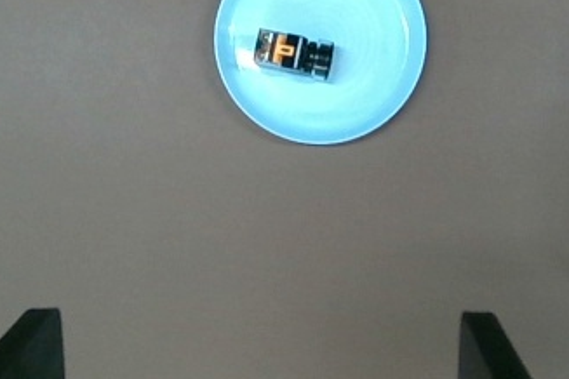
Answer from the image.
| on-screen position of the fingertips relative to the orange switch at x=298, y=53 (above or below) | Below. |
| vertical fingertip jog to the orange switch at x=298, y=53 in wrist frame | 6 centimetres up. |
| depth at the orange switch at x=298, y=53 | 57 centimetres. |
